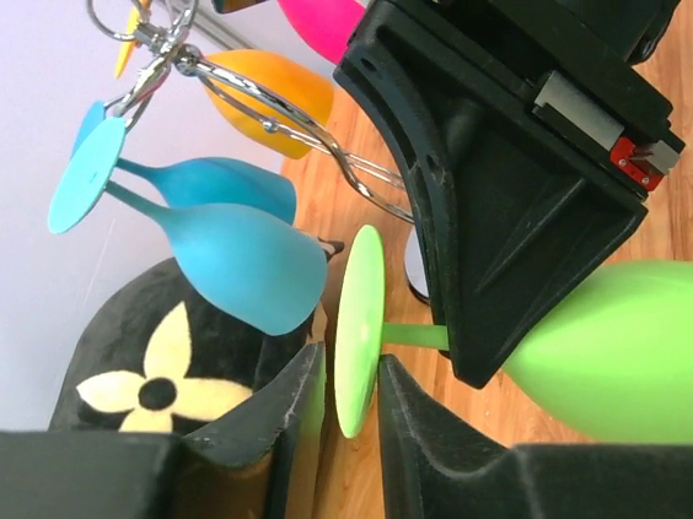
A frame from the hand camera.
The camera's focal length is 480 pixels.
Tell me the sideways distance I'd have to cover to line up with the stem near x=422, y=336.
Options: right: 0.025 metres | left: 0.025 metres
right: 0.025 metres
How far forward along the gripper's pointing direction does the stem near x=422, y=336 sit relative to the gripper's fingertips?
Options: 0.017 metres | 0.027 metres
0.017 metres
